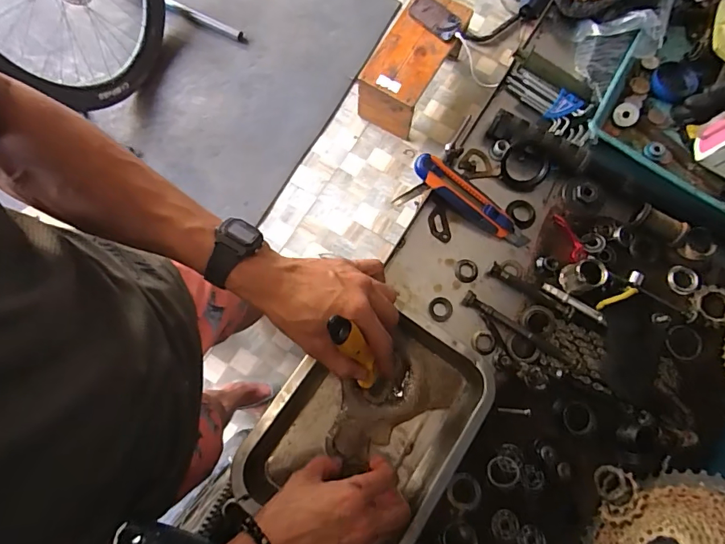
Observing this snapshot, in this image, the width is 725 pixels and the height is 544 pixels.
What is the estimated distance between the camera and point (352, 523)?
0.362 m

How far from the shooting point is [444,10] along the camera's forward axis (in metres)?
1.391

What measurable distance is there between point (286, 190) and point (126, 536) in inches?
47.62

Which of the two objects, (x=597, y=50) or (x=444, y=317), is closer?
(x=444, y=317)

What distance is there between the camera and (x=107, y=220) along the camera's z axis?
36.2 centimetres

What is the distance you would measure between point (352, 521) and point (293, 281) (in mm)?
203

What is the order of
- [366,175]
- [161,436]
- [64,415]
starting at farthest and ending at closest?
[366,175] > [161,436] > [64,415]

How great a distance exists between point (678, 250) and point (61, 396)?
0.637 metres

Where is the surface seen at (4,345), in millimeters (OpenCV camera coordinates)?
(-203, 42, 252)

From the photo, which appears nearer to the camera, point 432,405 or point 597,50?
point 432,405

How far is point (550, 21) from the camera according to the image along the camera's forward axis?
0.605 meters

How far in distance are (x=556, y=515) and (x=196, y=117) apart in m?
1.554

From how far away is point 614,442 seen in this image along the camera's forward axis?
471 millimetres

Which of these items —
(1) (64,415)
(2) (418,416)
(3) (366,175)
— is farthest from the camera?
(3) (366,175)

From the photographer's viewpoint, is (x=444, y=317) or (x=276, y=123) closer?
(x=444, y=317)

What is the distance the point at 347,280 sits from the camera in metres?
0.404

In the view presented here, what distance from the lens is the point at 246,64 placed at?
1604 millimetres

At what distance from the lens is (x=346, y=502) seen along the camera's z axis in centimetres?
36.5

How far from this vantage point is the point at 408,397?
0.498m

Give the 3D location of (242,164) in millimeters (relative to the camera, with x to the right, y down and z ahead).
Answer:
(-412, -369, 1523)

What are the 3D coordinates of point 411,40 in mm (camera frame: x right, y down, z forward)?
(155, -731, 1407)

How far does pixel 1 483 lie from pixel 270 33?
68.68 inches

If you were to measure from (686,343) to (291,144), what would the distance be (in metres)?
1.320
